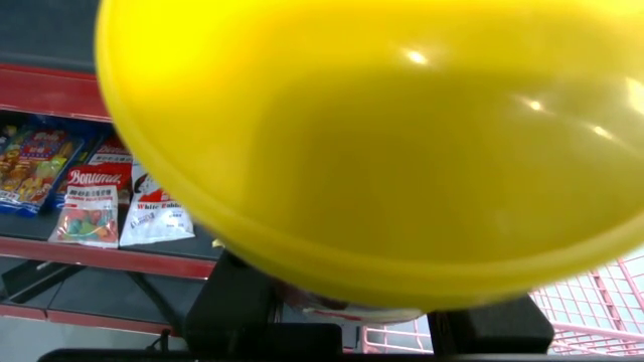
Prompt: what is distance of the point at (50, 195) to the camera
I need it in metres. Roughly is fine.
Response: Roughly 0.65 m

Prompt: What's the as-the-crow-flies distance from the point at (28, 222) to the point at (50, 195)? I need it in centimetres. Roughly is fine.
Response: Roughly 6 cm

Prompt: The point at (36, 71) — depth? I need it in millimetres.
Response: Roughly 278 mm

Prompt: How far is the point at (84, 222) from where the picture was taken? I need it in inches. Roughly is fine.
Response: Roughly 25 in

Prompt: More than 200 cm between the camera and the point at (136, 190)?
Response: No

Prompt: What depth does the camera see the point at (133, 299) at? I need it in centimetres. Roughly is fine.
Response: Roughly 95 cm

